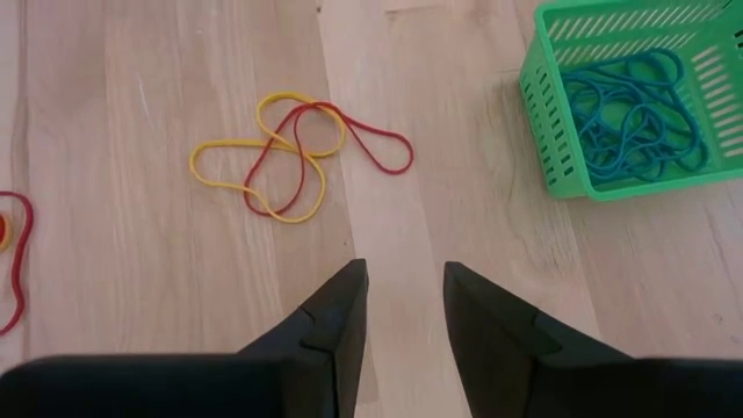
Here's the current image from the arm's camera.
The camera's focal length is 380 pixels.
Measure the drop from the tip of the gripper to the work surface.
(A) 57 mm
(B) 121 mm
(B)

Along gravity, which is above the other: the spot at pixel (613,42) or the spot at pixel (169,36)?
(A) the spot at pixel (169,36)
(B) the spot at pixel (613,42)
(B)

